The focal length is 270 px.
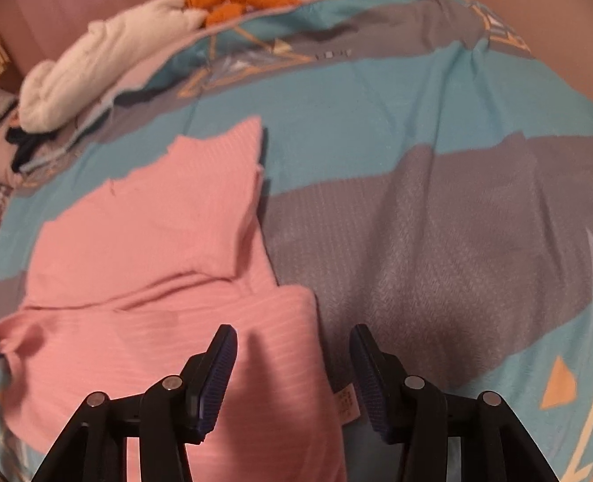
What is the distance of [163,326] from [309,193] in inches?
5.53

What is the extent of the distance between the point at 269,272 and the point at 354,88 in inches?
9.59

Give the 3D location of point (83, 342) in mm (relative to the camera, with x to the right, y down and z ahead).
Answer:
(-186, 84, 171)

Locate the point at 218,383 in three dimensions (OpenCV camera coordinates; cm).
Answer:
(-2.7, 4.9, 8.4)

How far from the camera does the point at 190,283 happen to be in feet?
0.570

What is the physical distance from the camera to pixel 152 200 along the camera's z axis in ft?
0.792

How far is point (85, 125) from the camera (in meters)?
0.464

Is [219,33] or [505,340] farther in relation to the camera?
[219,33]

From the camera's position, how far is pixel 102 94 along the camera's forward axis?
1.511 feet

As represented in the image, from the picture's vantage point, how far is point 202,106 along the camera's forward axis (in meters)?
0.347

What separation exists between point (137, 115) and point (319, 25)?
375mm

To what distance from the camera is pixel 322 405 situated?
0.366ft

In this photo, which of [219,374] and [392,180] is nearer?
[219,374]

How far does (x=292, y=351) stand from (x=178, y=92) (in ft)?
1.584

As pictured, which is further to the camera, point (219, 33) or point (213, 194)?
point (219, 33)

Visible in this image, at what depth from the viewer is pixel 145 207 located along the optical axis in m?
0.239

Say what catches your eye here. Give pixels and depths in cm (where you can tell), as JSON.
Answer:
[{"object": "white towel", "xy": [89, 76]}, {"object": "small label", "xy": [348, 402], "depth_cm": 11.4}]

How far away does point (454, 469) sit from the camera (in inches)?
3.02
